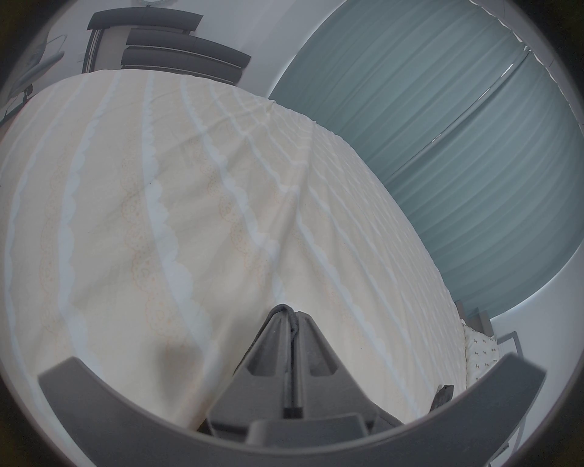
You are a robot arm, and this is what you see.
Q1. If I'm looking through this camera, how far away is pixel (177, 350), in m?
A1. 0.07 m

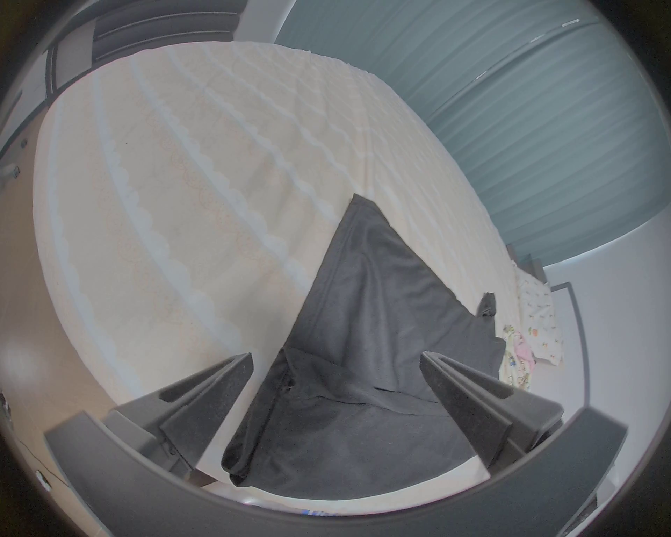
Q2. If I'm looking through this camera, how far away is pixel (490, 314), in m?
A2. 0.37 m

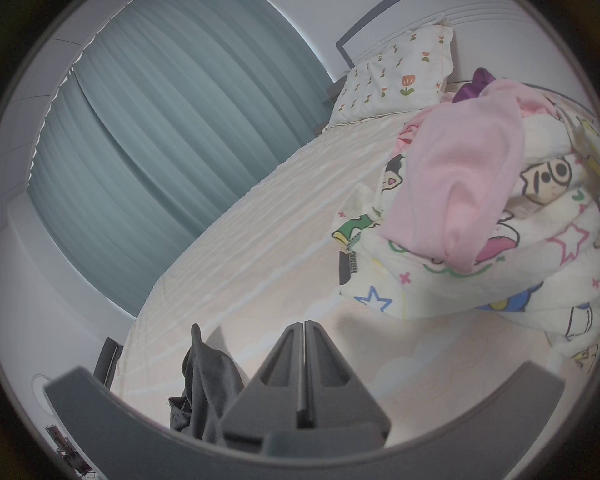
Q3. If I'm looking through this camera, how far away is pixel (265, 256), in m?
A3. 0.26 m

